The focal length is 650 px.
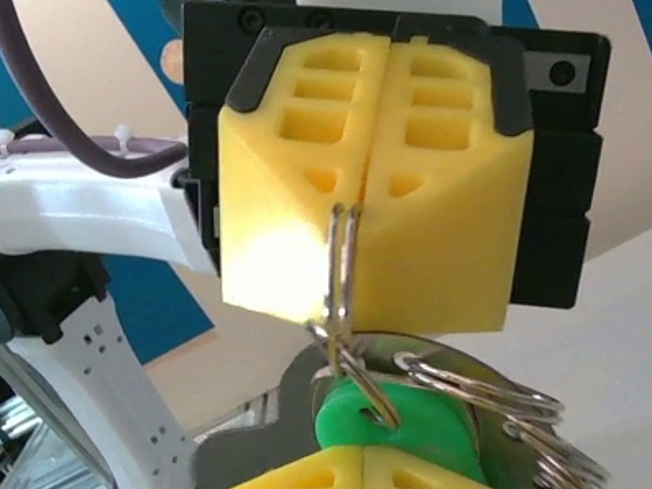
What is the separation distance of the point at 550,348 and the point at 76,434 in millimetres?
614

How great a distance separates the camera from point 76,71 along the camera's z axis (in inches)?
29.53

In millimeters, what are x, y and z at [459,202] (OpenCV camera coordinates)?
(18, -6, 88)

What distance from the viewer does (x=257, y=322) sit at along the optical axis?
872 mm

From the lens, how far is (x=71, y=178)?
1.115 ft

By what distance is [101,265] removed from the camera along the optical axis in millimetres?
467

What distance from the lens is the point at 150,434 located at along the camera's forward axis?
51.6 centimetres

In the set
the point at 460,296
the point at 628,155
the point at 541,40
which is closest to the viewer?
the point at 460,296

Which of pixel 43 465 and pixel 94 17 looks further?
pixel 43 465

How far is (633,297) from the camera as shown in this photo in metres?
0.671

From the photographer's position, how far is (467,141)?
0.099 meters

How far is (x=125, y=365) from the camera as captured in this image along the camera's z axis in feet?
1.626

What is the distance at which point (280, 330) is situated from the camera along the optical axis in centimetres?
87.7

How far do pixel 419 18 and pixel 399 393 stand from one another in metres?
0.080

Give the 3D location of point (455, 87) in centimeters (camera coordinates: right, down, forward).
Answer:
(2.3, -2.7, 11.1)

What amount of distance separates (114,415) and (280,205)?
449mm

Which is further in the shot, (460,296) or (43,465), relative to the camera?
(43,465)

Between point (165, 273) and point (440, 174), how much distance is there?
786 mm

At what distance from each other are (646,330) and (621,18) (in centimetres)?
36.9

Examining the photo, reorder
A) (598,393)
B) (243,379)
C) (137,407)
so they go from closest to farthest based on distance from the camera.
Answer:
(137,407)
(598,393)
(243,379)

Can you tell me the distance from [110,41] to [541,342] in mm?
585

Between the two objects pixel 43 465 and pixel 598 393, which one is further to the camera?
pixel 43 465

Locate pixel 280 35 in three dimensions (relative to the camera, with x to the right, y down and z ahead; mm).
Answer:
(-9, -41, 127)
